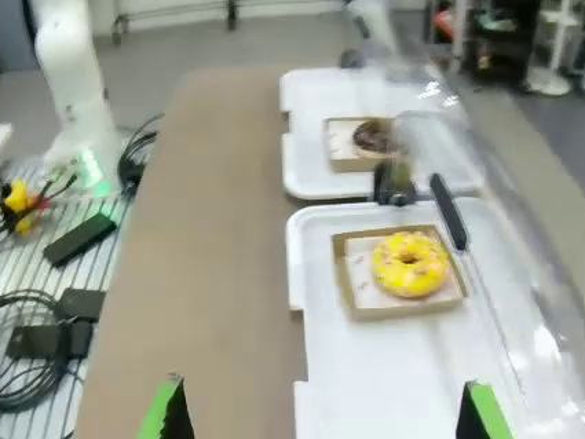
Can you tell me whether the point at 483,149 or the point at 278,7 is closer to the camera?
point at 483,149
How much distance separates the camera from the point at 566,212 in millimetres? Roughly is fine. Leave out the unit.
2024
How far off is the point at 566,212 from the point at 149,17 in millimetres? Roughly is fine. Leave out the unit.
3653
What's the depth to the point at 366,251 in millimetres? Roughly is fine. Leave out the unit.
626
Please tell me the depth of the point at 225,438 as seen from the camera. I need it in millimetres. Roughly is fine. Leave out the unit.
460
I'd like the distance from the camera to the point at 149,17. I need it in millimetres. Roughly is fine. Leave out the unit.
4038
Estimate the true distance between the point at 225,438 and the point at 123,264. I need it in millimetres. Roughly is fine. Leave out the unit.
304
